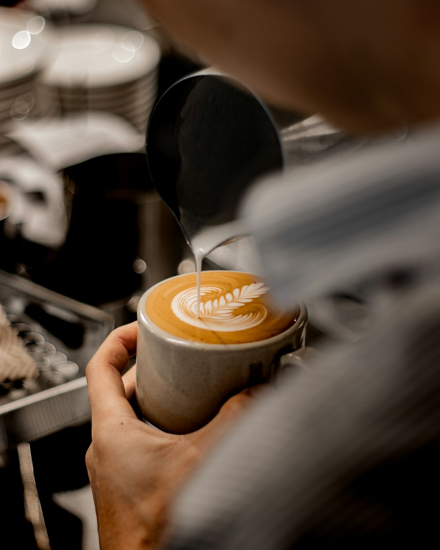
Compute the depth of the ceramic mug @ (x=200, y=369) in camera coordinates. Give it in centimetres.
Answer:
43.4 cm
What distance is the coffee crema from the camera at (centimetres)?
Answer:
48.0 cm
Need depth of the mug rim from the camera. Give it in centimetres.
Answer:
43.2 cm
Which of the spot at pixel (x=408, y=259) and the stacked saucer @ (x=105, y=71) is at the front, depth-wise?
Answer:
The spot at pixel (x=408, y=259)
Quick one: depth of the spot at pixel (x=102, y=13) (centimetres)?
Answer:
113.9 cm
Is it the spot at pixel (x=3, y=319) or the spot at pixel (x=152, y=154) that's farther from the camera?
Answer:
The spot at pixel (x=3, y=319)
